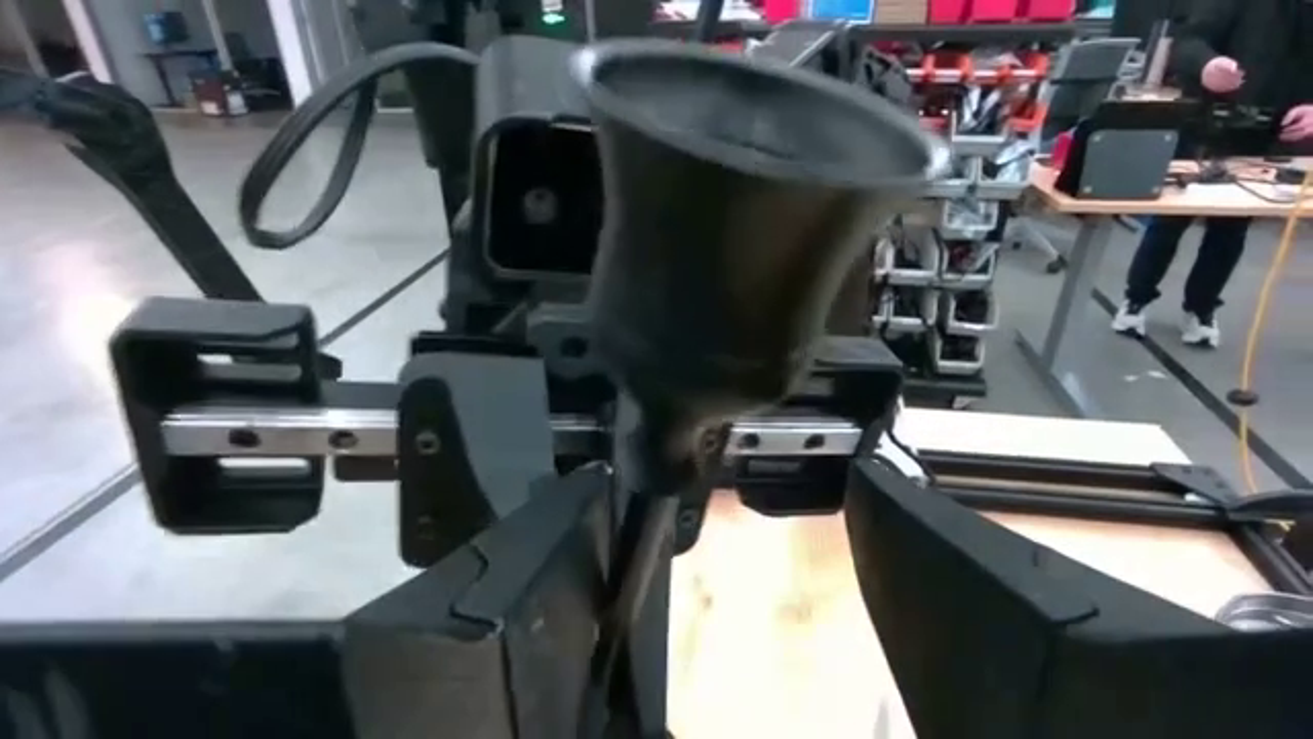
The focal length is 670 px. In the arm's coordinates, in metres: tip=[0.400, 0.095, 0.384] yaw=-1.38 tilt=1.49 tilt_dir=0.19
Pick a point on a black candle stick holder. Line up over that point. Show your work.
Black candle stick holder: at (731, 226)
Spot straight below the gripper: (725, 487)
Error right in the picture ≈ -0.001 m
Error up in the picture ≈ -0.021 m (measured parallel to the ground, though from here the point appears above the landing spot)
Picture right, in the arm's axes = (cos(yaw), sin(yaw)) = (cos(-1.38), sin(-1.38)) = (0.190, -0.982)
Picture up, in the arm's axes = (-sin(yaw), cos(yaw)) = (0.982, 0.190)
Move = error right × picture right + error up × picture up = -0.001 × (0.190, -0.982) + (-0.021) × (0.982, 0.190) = (-0.021, -0.003) m
New position = tip + move = (0.400, 0.095) + (-0.021, -0.003) = (0.379, 0.092) m
Distance to move = √((-0.021)² + (-0.003)²) = 0.021 m
Lined up before the move (within 0.02 m)? 0.021 ≥ 0.02, so no
